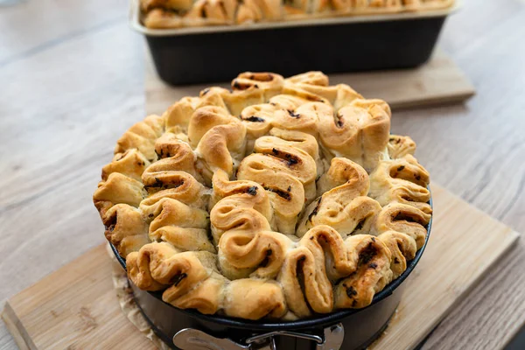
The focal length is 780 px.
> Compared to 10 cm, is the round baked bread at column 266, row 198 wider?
yes
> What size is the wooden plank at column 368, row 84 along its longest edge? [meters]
0.347 m
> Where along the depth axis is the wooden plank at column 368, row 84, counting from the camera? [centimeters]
82.9 cm
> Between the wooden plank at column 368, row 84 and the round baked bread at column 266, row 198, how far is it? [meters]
0.333 m
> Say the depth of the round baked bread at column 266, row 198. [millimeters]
535 mm
